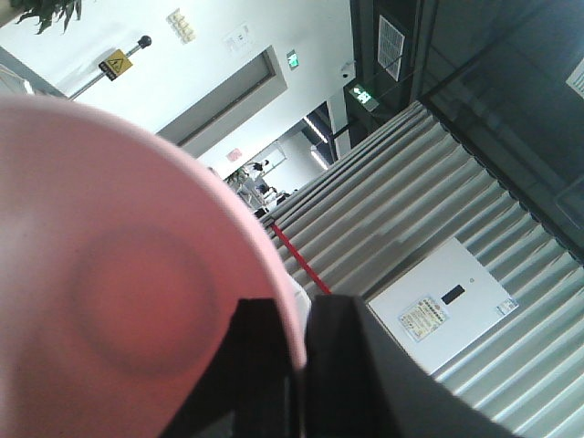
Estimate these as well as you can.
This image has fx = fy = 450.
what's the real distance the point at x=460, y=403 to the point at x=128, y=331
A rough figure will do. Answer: 5 in
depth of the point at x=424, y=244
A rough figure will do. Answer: 148 in
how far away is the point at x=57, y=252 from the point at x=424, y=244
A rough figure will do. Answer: 150 in
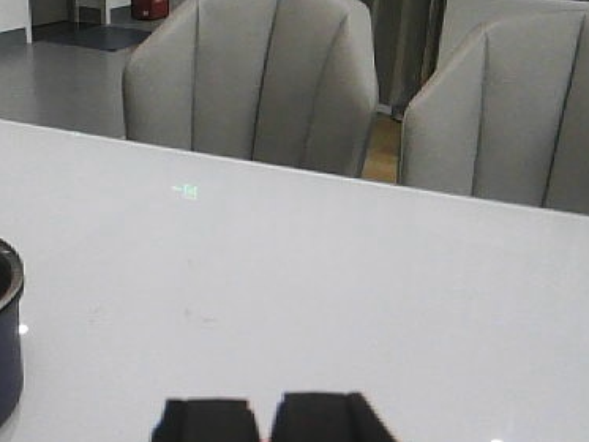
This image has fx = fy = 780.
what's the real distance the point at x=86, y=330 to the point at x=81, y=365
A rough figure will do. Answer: 2 in
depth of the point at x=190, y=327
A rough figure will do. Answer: 24 in
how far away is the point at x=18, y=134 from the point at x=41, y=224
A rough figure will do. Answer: 12 in
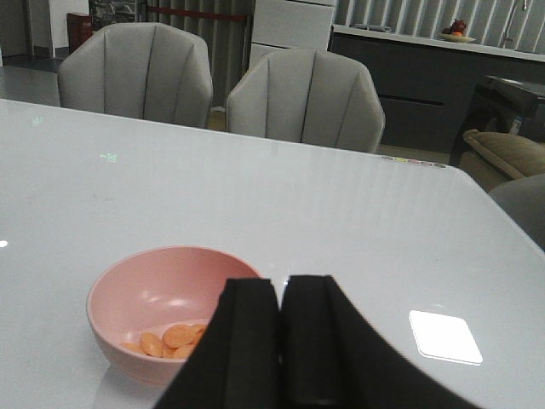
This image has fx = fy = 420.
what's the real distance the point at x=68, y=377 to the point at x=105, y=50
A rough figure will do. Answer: 49 in
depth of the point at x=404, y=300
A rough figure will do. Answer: 18 in
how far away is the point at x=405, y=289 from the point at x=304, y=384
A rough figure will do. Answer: 17 in
